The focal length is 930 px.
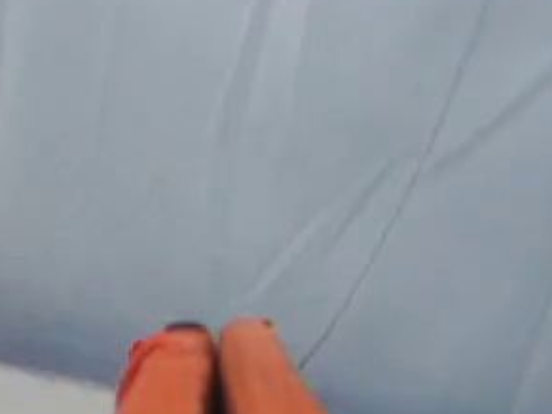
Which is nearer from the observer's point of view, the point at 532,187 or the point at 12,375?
the point at 12,375

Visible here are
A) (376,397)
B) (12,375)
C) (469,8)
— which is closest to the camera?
(12,375)

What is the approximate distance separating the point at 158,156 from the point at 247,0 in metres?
0.14

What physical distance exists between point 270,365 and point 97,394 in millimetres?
625

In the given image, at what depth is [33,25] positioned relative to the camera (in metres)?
0.70

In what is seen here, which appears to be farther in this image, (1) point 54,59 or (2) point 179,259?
(2) point 179,259

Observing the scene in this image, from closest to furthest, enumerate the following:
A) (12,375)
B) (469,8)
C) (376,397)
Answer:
(12,375) < (469,8) < (376,397)

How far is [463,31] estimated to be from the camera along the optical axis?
74.9 centimetres

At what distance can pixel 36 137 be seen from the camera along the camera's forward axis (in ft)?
2.38

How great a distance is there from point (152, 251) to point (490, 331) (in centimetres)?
29.8

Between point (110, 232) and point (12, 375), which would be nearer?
point (12, 375)

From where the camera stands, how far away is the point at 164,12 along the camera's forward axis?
0.71 metres

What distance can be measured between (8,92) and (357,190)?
0.29 meters

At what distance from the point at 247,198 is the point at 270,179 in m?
0.02

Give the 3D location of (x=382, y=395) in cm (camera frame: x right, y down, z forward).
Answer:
(9.1, 16.2, 83.1)

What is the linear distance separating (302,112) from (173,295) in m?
0.19

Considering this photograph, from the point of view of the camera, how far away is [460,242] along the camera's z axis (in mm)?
800

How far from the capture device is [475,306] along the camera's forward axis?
818mm

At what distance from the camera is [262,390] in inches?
3.83

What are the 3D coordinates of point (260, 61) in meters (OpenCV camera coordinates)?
(-0.012, -0.115, 0.735)

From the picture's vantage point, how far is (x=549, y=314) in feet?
2.72

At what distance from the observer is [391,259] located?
31.39 inches

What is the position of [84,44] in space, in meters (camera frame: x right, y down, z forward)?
(-0.149, -0.126, 0.711)
